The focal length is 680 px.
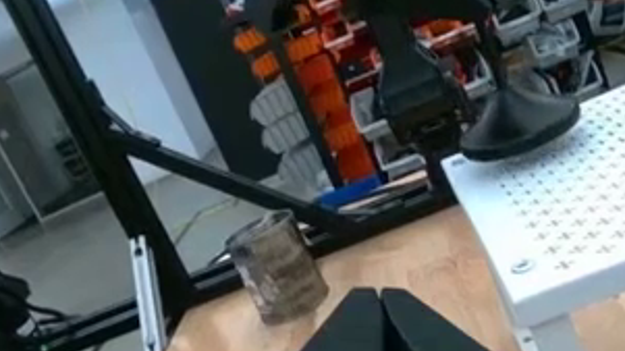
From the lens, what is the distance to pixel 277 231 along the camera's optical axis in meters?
0.65

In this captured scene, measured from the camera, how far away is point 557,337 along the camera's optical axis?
0.822 ft

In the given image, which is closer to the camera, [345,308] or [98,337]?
[345,308]

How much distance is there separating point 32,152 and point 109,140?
4.14m

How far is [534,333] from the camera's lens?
9.87 inches

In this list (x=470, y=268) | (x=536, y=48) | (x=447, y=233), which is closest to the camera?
(x=470, y=268)

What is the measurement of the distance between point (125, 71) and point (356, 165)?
8.471ft

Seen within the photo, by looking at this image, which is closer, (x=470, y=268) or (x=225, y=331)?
(x=470, y=268)

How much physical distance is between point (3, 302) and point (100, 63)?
422.1cm

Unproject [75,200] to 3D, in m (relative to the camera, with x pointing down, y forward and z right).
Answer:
(0.174, 4.641, -1.623)

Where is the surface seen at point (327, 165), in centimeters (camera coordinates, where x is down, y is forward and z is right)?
(-4.1, 286.1, 6.0)

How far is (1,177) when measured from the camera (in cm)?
456.8

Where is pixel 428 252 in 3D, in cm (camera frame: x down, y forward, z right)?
(7.7, 67.7, 11.6)

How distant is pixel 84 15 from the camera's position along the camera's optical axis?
15.571 ft

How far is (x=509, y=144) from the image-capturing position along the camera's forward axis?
0.37 meters

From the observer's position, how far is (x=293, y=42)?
277.5cm

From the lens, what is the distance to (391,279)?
0.66 m

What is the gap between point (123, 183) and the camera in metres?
0.78

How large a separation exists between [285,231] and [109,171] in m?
0.24

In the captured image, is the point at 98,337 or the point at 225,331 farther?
the point at 98,337

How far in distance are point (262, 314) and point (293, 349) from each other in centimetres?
8.6

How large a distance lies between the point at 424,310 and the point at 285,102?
2808 millimetres

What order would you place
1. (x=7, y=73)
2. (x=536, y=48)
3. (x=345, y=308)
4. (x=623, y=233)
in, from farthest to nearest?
(x=7, y=73) > (x=536, y=48) > (x=623, y=233) > (x=345, y=308)
